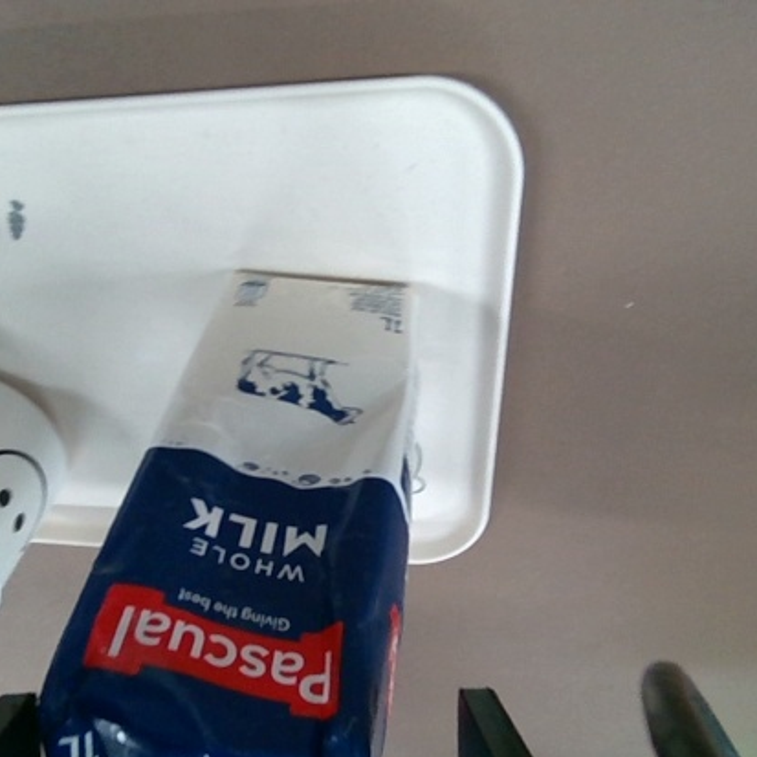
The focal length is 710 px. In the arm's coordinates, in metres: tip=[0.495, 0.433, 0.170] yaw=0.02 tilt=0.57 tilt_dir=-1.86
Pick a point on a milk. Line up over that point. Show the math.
Milk: at (275, 548)
Going straight down, the gripper lands at: (342, 341)
Gap right in the image ≈ 0.001 m
Gap up in the image ≈ 0.022 m (as if seen from straight overhead; perspective puts the point's pixel below the landing spot)
Image right, in the arm's axes = (cos(yaw), sin(yaw)) = (cos(0.02), sin(0.02)) = (1.000, 0.020)
Image up, in the arm's axes = (-sin(yaw), cos(yaw)) = (-0.020, 1.000)
Move = gap right × image right + gap up × image up = 0.001 × (1.000, 0.020) + 0.022 × (-0.020, 1.000) = (0.001, 0.022) m
Goal = tip + move = (0.495, 0.433) + (0.001, 0.022) = (0.496, 0.455) m
Length of the move = √(0.001² + 0.022²) = 0.022 m
Lined up already (within 0.02 m)? 0.022 ≥ 0.02, so no
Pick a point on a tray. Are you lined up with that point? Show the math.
Tray: at (127, 220)
Going straight down, the gripper lands at: (342, 341)
Gap right in the image ≈ -0.085 m
Gap up in the image ≈ 0.048 m
Image right, in the arm's axes = (cos(yaw), sin(yaw)) = (cos(0.02), sin(0.02)) = (1.000, 0.020)
Image up, in the arm's axes = (-sin(yaw), cos(yaw)) = (-0.020, 1.000)
Move = gap right × image right + gap up × image up = -0.085 × (1.000, 0.020) + 0.048 × (-0.020, 1.000) = (-0.086, 0.046) m
Goal = tip + move = (0.495, 0.433) + (-0.086, 0.046) = (0.409, 0.479) m
Length of the move = √((-0.086)² + 0.046²) = 0.098 m
Lined up (within 0.02 m)? 0.098 ≥ 0.02, so no
